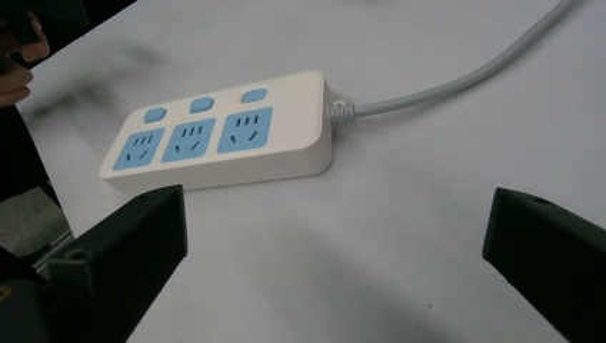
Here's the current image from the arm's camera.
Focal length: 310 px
Query: Camera distance of pixel (282,252), in m? Number only.
Result: 0.174
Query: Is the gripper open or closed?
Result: The gripper is open, with a wide gap between its two black fingers.
Query: How far is pixel (348,252) from where the picture was taken, in m? Number only.
Result: 0.163
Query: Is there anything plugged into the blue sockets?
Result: No, nothing is.
Query: Find the depth of pixel (486,127). Give it in m. Number only.
Result: 0.178
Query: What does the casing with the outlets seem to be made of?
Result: Hard plastic
